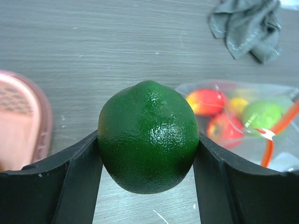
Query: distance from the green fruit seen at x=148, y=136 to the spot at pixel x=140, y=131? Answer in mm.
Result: 5
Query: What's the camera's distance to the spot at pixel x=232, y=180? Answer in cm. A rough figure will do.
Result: 7
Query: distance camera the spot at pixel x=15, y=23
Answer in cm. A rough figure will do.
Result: 39
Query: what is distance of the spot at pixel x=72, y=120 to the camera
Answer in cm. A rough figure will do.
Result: 37
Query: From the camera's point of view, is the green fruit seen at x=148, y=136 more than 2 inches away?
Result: Yes
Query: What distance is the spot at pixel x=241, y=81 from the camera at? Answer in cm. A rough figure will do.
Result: 53
